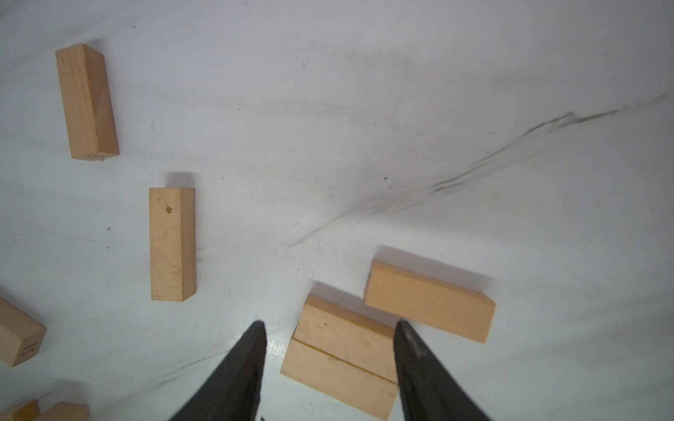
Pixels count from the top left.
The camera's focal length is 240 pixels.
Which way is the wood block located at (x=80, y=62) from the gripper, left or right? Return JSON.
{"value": "left"}
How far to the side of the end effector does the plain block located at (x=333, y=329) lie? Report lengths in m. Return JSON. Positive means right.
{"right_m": 0.005}
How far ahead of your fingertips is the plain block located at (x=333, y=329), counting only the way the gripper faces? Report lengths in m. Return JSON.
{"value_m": 0.040}
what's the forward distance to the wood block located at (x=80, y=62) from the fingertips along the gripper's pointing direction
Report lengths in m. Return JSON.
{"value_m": 0.134}
